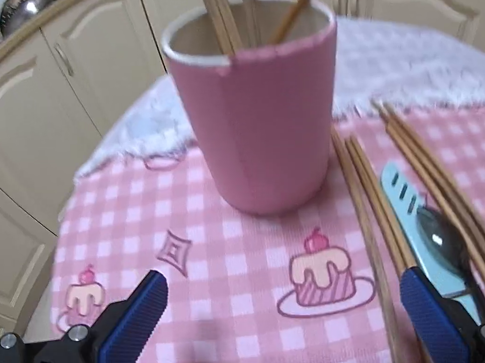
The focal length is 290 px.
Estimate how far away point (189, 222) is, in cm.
18.1
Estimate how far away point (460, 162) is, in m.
0.193
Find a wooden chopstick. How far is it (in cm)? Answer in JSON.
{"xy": [289, 21], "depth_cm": 13.2}
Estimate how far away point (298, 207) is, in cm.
18.2
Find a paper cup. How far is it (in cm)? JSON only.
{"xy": [258, 107], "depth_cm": 11.0}
